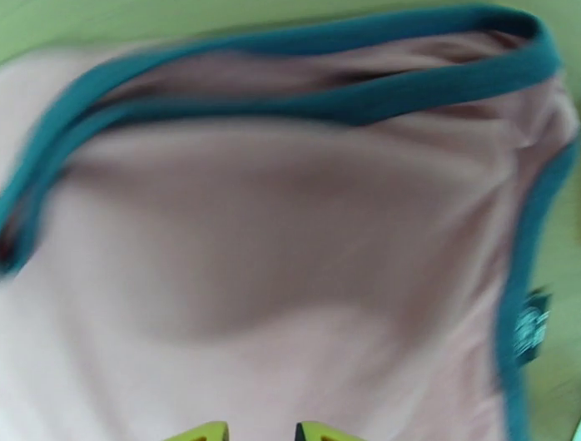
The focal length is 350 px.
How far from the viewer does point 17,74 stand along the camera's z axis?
11.5 cm

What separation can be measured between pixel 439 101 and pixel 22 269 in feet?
0.634

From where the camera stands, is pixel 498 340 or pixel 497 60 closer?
pixel 497 60

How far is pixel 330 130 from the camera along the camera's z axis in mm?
127

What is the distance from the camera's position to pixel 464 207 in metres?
0.136

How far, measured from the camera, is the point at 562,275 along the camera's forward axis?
145 millimetres

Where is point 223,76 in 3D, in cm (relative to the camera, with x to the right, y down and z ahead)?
(-2.4, -5.5, 12.3)

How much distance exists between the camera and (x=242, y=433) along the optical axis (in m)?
0.138

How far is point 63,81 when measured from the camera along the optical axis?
0.388ft

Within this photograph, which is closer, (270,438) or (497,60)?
(497,60)

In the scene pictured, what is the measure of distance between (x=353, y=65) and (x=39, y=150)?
12.8cm

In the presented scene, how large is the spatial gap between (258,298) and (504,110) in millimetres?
135

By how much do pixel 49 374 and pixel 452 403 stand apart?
20.4 cm

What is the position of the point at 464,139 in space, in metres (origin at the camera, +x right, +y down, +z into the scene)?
(0.073, -0.035, 0.129)

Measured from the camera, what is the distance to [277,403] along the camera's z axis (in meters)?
0.137

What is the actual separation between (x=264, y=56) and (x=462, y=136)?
0.278 feet

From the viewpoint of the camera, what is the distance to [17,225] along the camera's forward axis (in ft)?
0.376

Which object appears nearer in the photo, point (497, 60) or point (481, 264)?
point (497, 60)

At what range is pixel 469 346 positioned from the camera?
0.143 meters

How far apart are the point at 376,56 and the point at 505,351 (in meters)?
0.148

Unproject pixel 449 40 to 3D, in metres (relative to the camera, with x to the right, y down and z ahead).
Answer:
(0.072, -0.082, 0.127)
